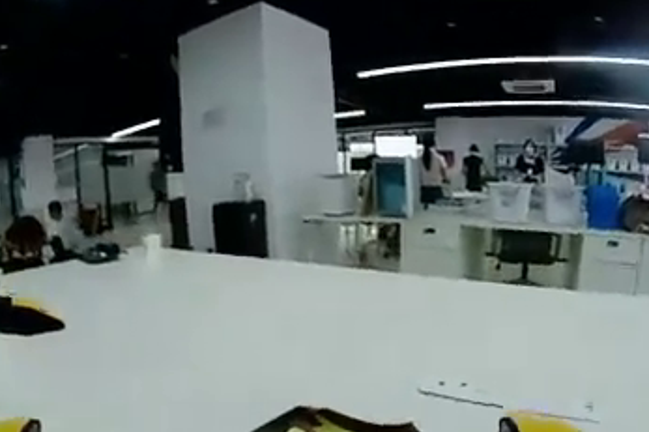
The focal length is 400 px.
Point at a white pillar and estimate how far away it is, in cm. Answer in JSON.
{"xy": [260, 131], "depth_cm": 299.1}
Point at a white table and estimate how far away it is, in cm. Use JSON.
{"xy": [242, 328], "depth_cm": 81.4}
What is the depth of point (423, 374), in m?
0.56
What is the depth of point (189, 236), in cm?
368.1
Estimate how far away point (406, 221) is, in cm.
239.3
